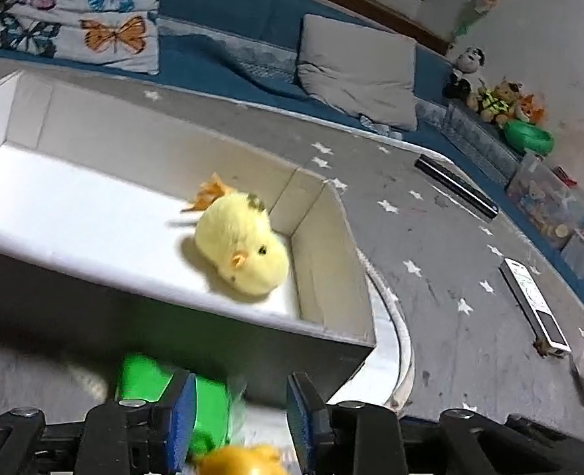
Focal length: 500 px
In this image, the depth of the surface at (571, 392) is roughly 47.5 cm.
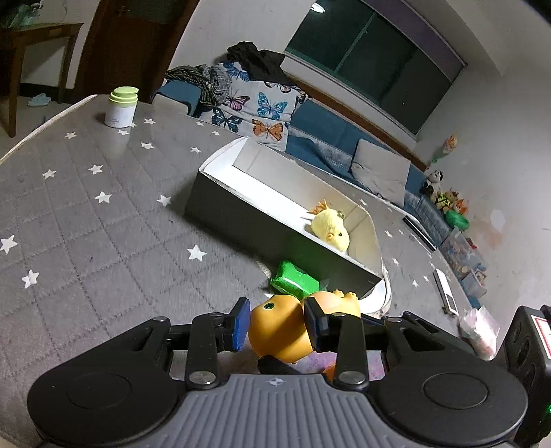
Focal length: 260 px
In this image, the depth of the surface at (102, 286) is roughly 20.4 cm.
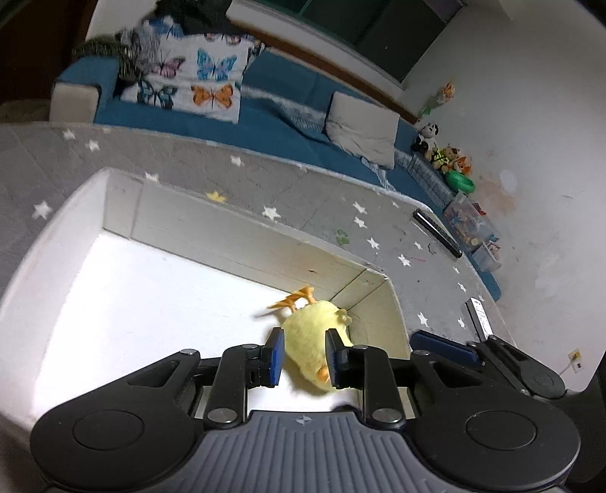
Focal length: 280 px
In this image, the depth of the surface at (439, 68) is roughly 205.8 cm.
